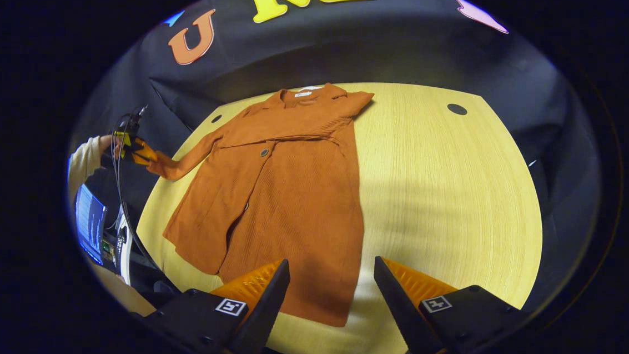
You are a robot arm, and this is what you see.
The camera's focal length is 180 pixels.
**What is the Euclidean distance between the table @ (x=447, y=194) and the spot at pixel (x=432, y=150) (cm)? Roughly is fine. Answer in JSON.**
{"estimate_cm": 10}

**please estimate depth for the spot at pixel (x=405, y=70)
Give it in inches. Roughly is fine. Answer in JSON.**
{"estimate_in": 15}

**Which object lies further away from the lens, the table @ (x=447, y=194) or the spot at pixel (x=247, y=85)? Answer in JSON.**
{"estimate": "spot at pixel (x=247, y=85)"}

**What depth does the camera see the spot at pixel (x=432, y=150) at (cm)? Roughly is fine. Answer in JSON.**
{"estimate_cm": 26}

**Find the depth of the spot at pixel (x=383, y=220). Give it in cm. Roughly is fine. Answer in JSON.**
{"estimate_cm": 22}

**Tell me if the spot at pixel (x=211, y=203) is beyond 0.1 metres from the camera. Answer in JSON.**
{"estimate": true}

